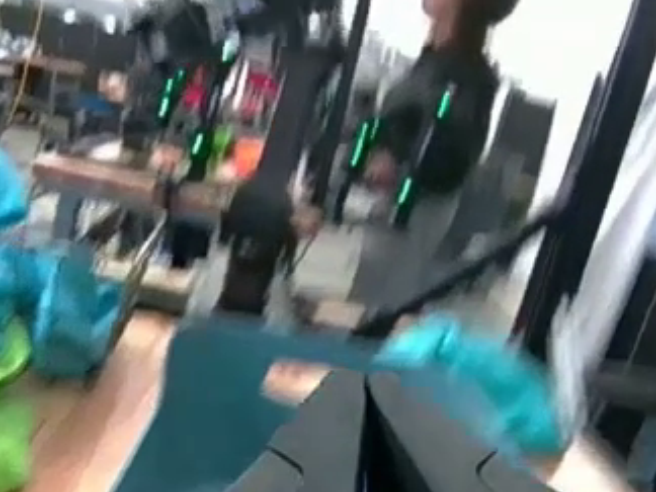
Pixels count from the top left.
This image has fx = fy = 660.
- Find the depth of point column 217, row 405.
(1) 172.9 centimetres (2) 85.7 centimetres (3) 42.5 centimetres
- (3)
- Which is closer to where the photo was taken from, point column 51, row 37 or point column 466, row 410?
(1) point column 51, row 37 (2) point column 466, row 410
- (2)
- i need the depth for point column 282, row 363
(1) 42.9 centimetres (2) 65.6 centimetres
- (1)
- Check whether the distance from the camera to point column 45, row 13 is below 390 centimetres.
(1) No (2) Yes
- (1)
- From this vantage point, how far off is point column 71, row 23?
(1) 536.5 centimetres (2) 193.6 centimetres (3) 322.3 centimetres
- (1)
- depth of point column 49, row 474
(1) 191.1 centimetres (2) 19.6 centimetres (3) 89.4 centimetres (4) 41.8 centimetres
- (4)
